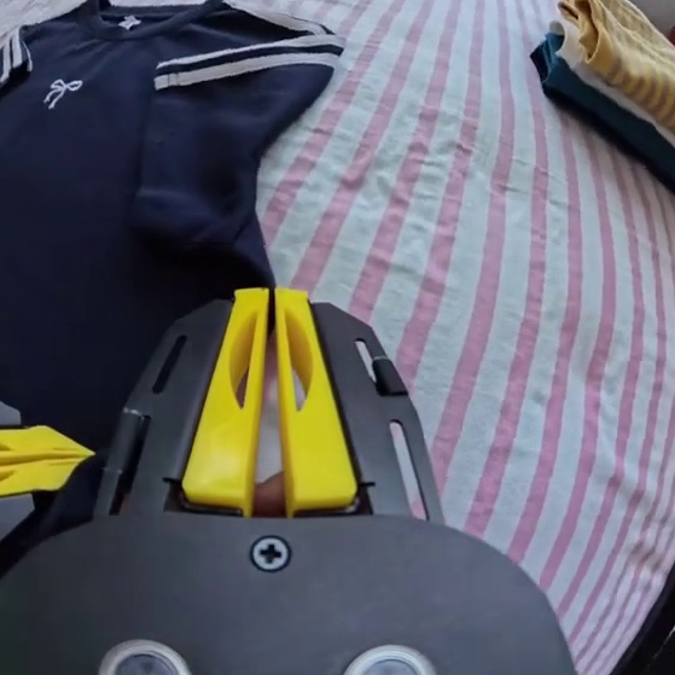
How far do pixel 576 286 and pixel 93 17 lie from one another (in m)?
0.74

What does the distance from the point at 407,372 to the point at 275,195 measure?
173mm

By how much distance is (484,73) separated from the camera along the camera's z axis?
0.34 meters

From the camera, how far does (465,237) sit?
0.27 metres

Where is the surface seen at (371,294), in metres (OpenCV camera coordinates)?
(0.026, -0.032, 0.252)

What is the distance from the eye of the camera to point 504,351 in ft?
0.83

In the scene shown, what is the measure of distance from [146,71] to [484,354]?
0.45 m

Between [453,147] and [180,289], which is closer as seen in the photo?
[180,289]

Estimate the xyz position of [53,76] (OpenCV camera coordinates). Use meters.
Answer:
(-0.358, -0.335, 0.247)

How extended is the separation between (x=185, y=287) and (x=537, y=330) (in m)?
0.28

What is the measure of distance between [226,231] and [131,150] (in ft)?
0.52

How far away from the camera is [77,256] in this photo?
220 millimetres

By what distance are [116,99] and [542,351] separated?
0.49 m

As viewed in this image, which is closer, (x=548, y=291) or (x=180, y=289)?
(x=180, y=289)

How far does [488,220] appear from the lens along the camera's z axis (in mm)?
282

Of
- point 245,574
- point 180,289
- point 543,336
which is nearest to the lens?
point 245,574

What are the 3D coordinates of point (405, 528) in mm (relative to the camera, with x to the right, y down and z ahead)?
(13, 34, 56)

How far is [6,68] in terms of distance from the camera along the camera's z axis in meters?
0.23

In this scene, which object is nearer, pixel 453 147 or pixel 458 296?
pixel 458 296

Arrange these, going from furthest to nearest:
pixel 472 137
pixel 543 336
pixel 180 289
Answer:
pixel 472 137 → pixel 543 336 → pixel 180 289

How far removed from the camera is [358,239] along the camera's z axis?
0.857 feet

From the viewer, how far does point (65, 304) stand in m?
0.21

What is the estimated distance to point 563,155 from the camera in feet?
1.06
